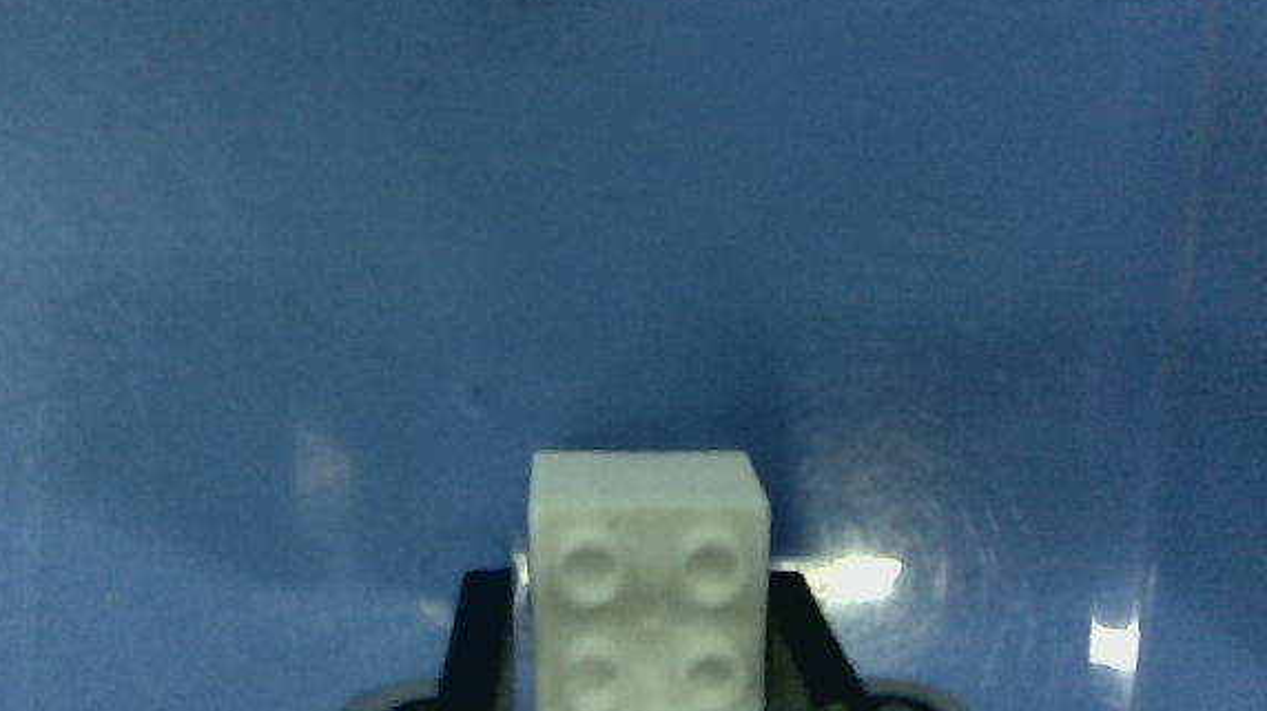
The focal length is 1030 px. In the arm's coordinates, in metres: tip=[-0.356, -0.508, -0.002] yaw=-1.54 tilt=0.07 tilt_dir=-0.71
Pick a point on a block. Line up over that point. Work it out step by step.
Block: pixel (650, 543)
Spot straight below the gripper: (643, 622)
Error right in the picture ≈ 0.000 m
Error up in the picture ≈ 0.019 m
Picture right, in the arm's axes = (cos(yaw), sin(yaw)) = (cos(-1.54), sin(-1.54)) = (0.031, -1.000)
Picture up, in the arm's axes = (-sin(yaw), cos(yaw)) = (1.000, 0.031)
Move = error right × picture right + error up × picture up = 0.000 × (0.031, -1.000) + 0.019 × (1.000, 0.031) = (0.019, 0.001) m
New position = tip + move = (-0.356, -0.508) + (0.019, 0.001) = (-0.337, -0.507) m
Distance to move = √(0.019² + 0.001²) = 0.019 m
Lined up before moving (within 0.02 m)? 0.019 < 0.02, so yes
